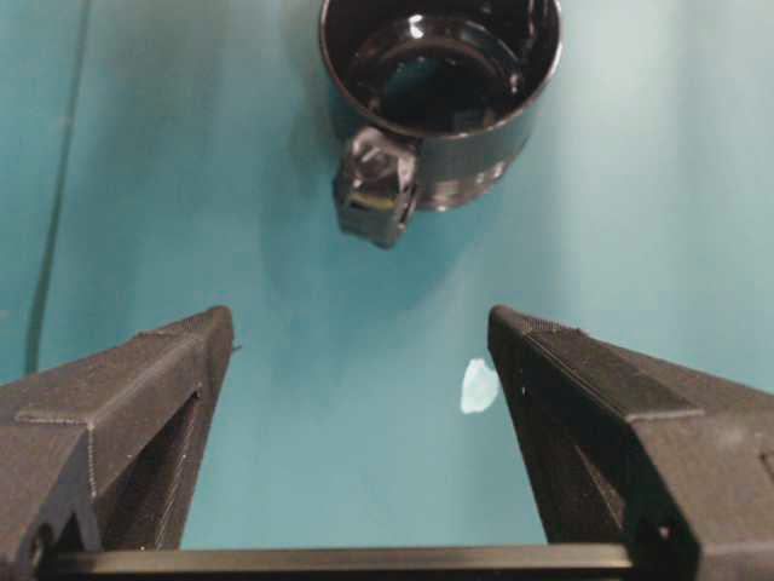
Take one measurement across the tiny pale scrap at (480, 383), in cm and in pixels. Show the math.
True size ≈ 1.9 cm
Edge pixels: (480, 357), (480, 413)
Size in the image = 413 - 357 = 56 px
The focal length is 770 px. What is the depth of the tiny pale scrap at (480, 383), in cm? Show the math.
Distance from the camera = focal length × true size / size in the image = 770 × 1.9 / 56 = 26.1 cm
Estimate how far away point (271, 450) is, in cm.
25.6
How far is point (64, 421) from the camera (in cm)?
9.6
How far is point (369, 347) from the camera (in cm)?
26.6
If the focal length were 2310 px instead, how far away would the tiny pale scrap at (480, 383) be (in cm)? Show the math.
Distance from the camera = focal length × true size / size in the image = 2310 × 1.9 / 56 = 78.4 cm
